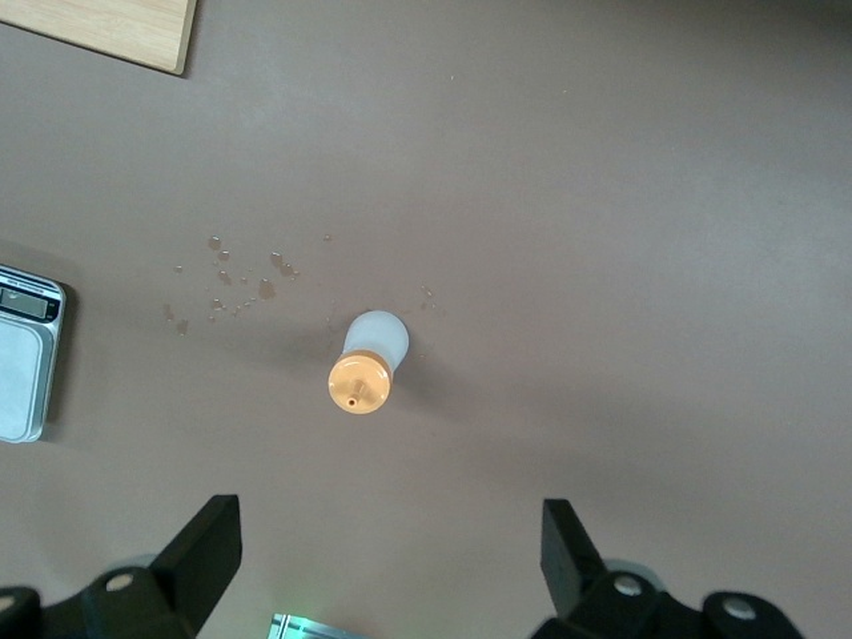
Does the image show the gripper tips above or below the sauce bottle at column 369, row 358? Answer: Below
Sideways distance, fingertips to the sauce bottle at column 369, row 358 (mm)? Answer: Left by 37 millimetres
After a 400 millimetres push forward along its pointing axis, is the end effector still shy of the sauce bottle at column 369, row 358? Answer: No
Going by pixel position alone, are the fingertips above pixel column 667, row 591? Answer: Yes
